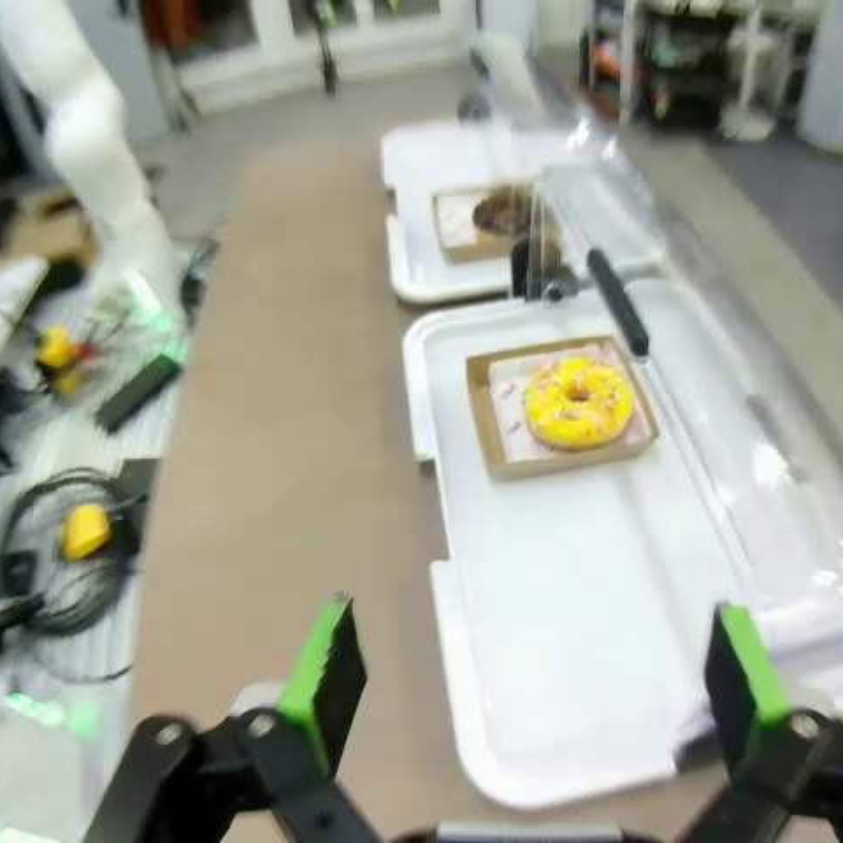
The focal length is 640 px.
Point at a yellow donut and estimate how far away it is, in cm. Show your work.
Position in the image: (576, 399)
Edge pixels: (524, 404), (633, 404)
Apparent size = 633 − 524 = 109 px
True size ≈ 9.1 cm
Distance from the camera = focal length × true size ÷ apparent size = 640 × 9.1 ÷ 109 = 53.4 cm
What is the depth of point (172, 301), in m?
0.937
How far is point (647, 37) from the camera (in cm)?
260.9
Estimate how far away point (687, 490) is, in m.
0.493
